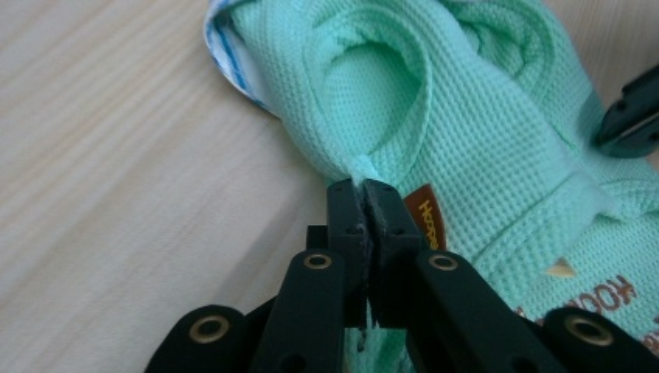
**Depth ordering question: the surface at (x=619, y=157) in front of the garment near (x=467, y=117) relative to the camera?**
nope

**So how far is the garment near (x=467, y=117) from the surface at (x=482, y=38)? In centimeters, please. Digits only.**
7.5

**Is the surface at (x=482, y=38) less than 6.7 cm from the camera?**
nope

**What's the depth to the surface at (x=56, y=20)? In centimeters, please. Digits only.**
14.2

